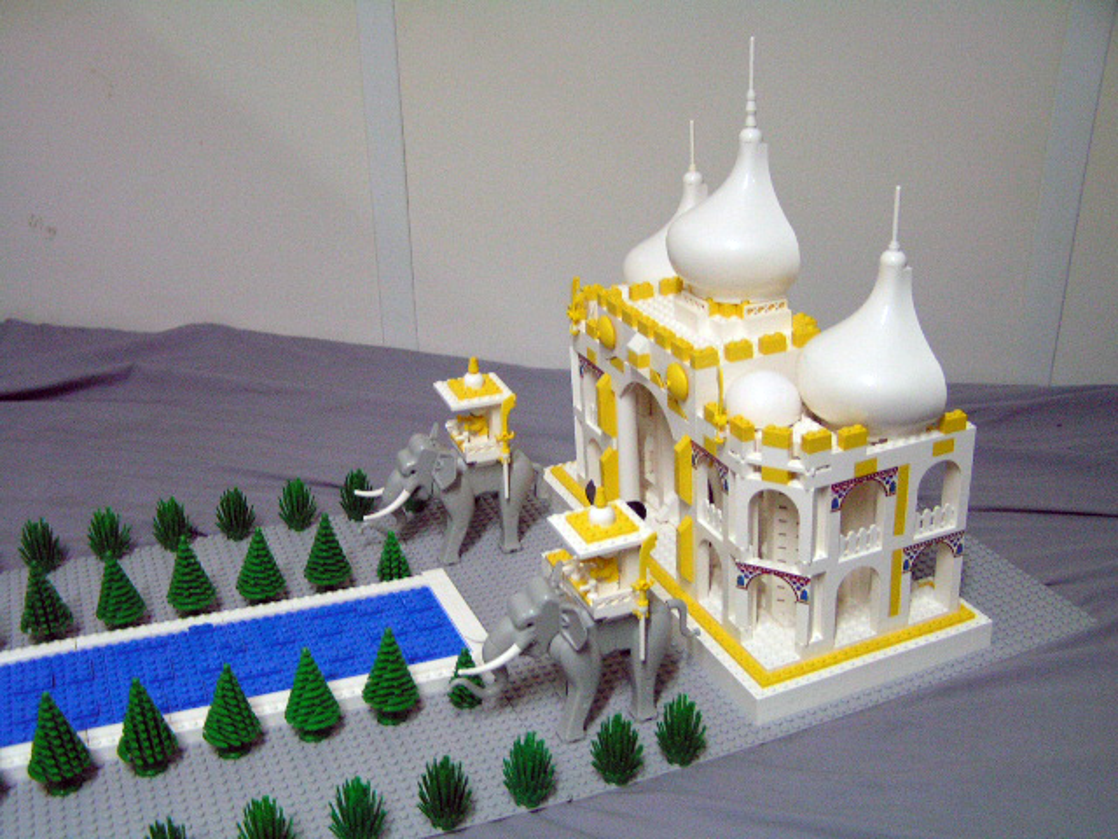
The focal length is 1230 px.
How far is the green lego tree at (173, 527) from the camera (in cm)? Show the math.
Edges: (159, 500), (179, 545)
Actual size ≈ 3.8 cm
Size in pixels = √((179 − 159)² + (545 − 500)²) = 49 px
Distance = focal length × actual size ÷ size in pixels = 1230 × 3.8 ÷ 49 = 95.4 cm
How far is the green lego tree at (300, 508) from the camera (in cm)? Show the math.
Edges: (297, 478), (297, 531)
Actual size ≈ 4.3 cm
Size in pixels = 531 − 478 = 53 px
Distance = focal length × actual size ÷ size in pixels = 1230 × 4.3 ÷ 53 = 99.8 cm
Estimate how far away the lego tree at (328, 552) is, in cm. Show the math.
Edges: (321, 515), (351, 583)
Actual size ≈ 5.4 cm
Size in pixels = √((351 − 321)² + (583 − 515)²) = 74 px
Distance = focal length × actual size ÷ size in pixels = 1230 × 5.4 ÷ 74 = 89.8 cm
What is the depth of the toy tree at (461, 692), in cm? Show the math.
Edges: (464, 647), (465, 709)
Actual size ≈ 3.9 cm
Size in pixels = √((465 − 464)² + (709 − 647)²) = 62 px
Distance = focal length × actual size ÷ size in pixels = 1230 × 3.9 ÷ 62 = 77.4 cm
